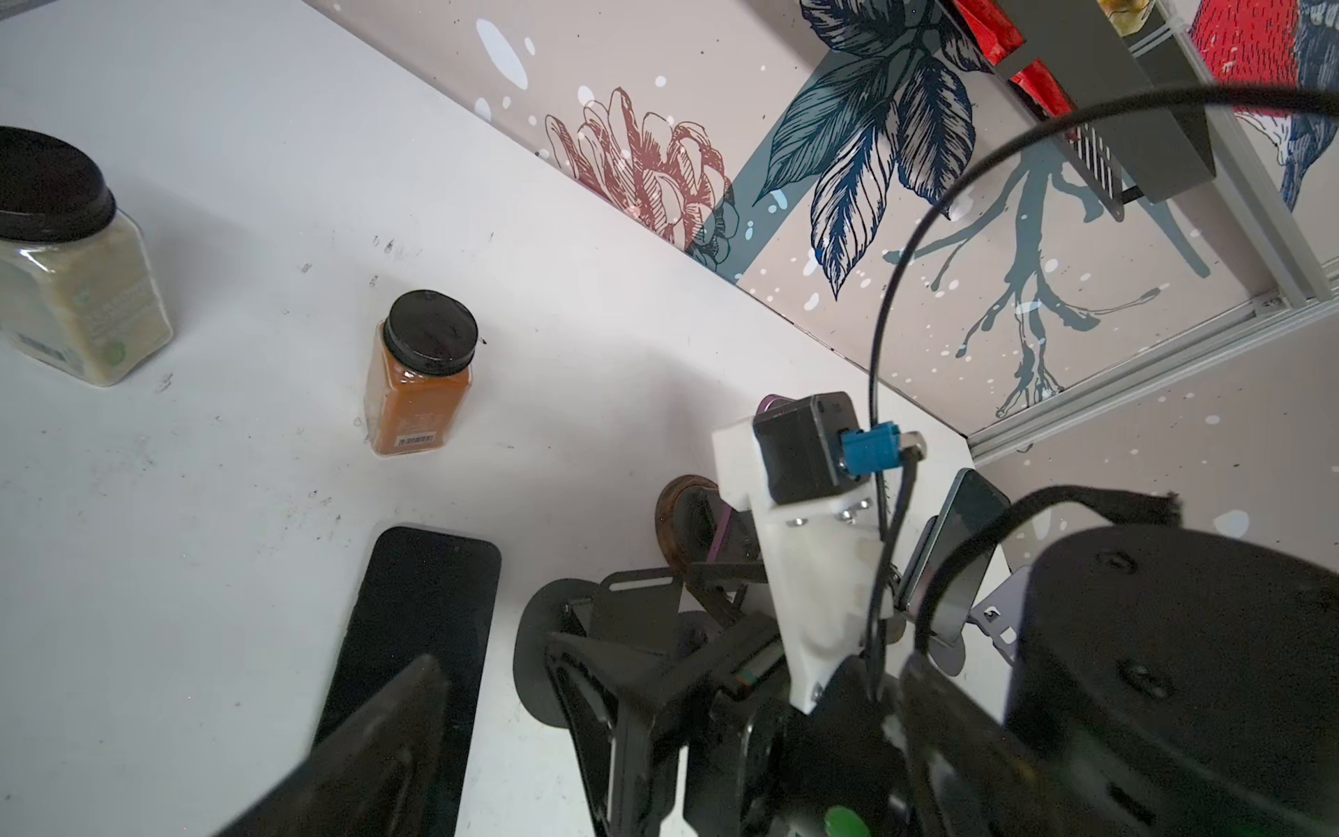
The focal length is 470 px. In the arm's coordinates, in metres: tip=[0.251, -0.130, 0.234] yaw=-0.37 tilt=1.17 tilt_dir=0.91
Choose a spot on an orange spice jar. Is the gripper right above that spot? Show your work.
Orange spice jar: pixel (420, 377)
Going straight down, the gripper lands at: (424, 734)
Error right in the image ≈ -0.056 m
Error up in the image ≈ 0.139 m
Image right, in the arm's axes = (cos(yaw), sin(yaw)) = (cos(-0.37), sin(-0.37)) = (0.932, -0.362)
Image up, in the arm's axes = (-sin(yaw), cos(yaw)) = (0.362, 0.932)
Move = error right × image right + error up × image up = -0.056 × (0.932, -0.362) + 0.139 × (0.362, 0.932) = (-0.002, 0.150) m
Goal = tip + move = (0.251, -0.130) + (-0.002, 0.150) = (0.249, 0.020) m
Length of the move = √((-0.002)² + 0.150²) = 0.150 m
Lined up (within 0.02 m)? 0.150 ≥ 0.02, so no
